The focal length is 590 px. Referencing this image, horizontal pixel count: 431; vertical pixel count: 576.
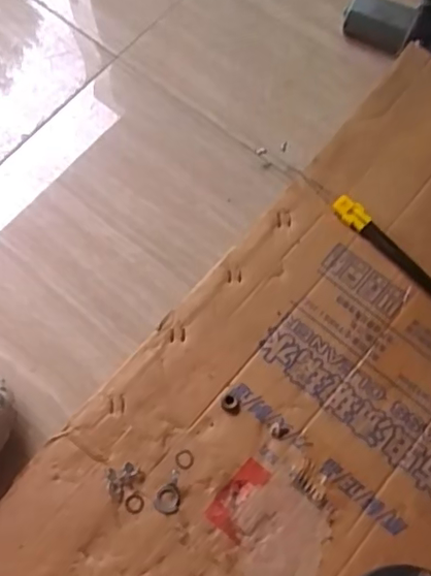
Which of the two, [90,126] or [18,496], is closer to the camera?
[18,496]

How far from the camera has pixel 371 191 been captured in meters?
0.527

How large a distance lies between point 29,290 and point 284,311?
216 mm

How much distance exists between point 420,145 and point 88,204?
0.298 metres

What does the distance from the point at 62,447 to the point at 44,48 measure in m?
0.399

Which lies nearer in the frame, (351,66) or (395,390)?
(395,390)

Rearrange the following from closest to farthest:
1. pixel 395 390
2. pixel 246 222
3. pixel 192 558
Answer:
1. pixel 192 558
2. pixel 395 390
3. pixel 246 222

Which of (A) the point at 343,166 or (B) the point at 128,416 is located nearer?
(B) the point at 128,416

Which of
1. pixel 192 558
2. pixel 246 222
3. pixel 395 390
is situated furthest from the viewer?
pixel 246 222

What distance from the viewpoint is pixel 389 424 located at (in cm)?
45.8

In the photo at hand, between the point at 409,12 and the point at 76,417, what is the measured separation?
49.7cm

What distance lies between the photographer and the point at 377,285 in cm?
50.0

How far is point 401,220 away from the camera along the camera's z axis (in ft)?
1.704

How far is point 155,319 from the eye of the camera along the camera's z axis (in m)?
0.493

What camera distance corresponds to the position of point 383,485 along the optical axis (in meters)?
0.440

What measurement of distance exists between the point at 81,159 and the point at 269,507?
0.349 m

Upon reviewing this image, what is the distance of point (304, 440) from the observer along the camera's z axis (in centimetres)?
44.9

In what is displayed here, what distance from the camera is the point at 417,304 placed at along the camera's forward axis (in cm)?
49.5

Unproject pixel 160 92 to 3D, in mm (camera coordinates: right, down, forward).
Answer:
(-55, -190, 585)

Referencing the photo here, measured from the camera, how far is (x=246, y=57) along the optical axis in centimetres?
61.1

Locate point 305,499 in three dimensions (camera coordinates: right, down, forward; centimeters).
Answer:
(6.7, 15.8, 43.2)

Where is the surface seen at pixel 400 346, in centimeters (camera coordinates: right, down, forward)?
(14.9, 4.8, 48.1)

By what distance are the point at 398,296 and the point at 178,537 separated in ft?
0.860
